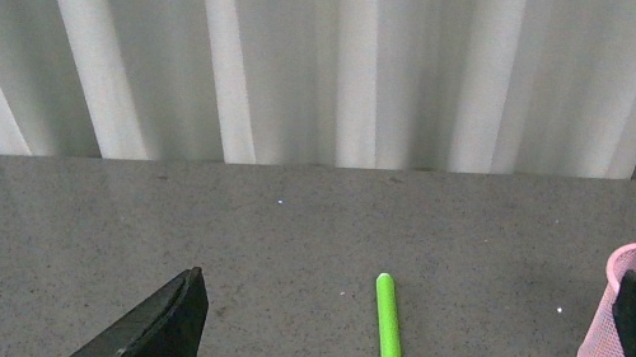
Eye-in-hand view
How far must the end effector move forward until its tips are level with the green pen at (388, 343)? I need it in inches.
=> 8.2 in
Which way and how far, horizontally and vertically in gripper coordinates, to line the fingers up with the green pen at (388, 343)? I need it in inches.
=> right: 0.6 in / down: 9.6 in
